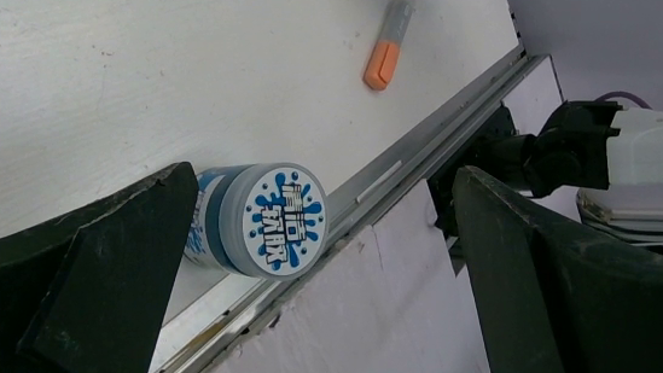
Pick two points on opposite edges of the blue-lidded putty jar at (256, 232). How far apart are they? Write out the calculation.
Physical span ~ 5.9 cm
Edges: (249, 275), (268, 165)
Span in pixels = sqrt((268 - 249)**2 + (275 - 165)**2) = 112 px
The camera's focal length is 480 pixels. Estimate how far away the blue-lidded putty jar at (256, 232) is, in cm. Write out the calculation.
Depth = focal length * physical span / span in pixels = 480 * 5.9 / 112 = 25.3 cm
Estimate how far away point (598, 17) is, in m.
0.673
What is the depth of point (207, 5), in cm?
31.9
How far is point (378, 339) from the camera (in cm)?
39.8
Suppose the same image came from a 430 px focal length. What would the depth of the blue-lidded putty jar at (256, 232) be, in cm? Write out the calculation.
Depth = focal length * physical span / span in pixels = 430 * 5.9 / 112 = 22.7 cm
